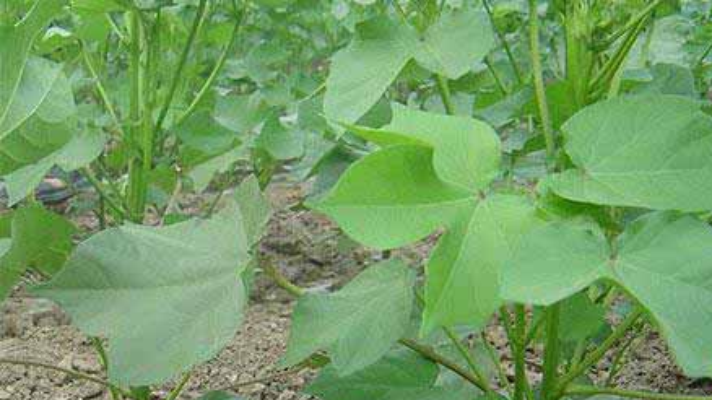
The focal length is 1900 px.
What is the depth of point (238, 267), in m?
0.93
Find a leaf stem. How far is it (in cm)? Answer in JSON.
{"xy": [654, 395], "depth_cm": 96.7}
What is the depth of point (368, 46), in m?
0.96
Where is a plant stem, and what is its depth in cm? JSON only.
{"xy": [548, 397], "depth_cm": 100.4}
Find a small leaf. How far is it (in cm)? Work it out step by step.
Location: (355, 319)
Edges: (278, 363), (413, 285)
Size in the image = √((413 − 278)² + (363 − 285)²) = 156 px
Actual size ≈ 7.7 cm
Distance from the camera = focal length × actual size ÷ size in the image = 1900 × 7.7 ÷ 156 = 93.8 cm
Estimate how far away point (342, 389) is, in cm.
103.5
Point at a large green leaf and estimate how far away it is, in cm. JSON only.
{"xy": [662, 282], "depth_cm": 80.4}
